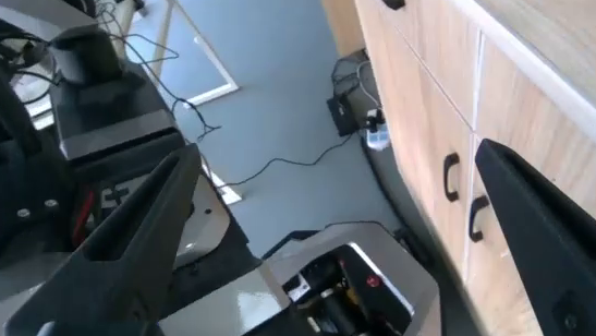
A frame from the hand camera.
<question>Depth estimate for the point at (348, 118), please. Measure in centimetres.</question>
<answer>I'd say 134.5 centimetres.</answer>
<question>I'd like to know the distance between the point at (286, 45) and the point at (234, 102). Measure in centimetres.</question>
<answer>Just about 39.2 centimetres.</answer>
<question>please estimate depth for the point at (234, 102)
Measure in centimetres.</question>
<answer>Somewhere near 166.9 centimetres.</answer>
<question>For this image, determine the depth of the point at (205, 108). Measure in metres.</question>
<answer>The depth is 1.708 metres.</answer>
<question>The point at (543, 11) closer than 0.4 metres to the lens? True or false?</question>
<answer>true</answer>
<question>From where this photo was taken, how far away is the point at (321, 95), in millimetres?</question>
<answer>Estimated at 1482 millimetres.</answer>
